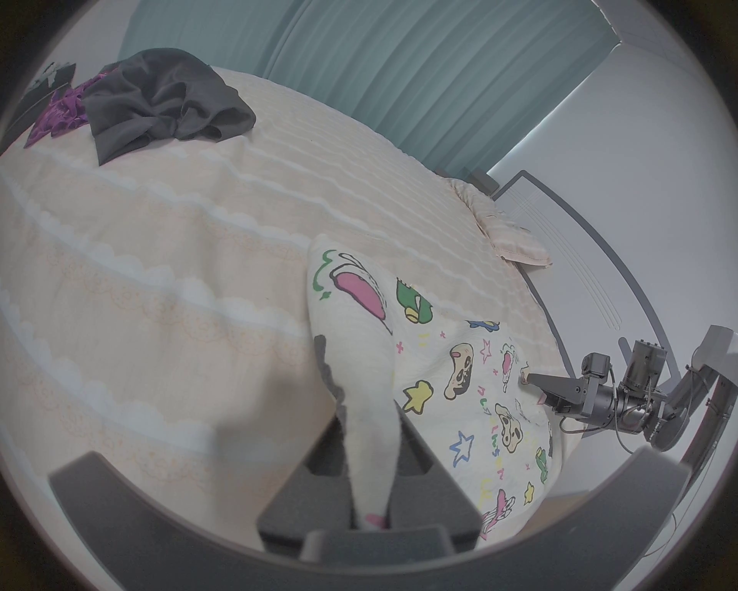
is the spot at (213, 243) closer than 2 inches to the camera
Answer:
No
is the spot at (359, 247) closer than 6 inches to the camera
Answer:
No
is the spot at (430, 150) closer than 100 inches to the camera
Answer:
Yes
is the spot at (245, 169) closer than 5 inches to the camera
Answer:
No
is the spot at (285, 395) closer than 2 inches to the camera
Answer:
No
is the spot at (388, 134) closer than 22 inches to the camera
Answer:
No
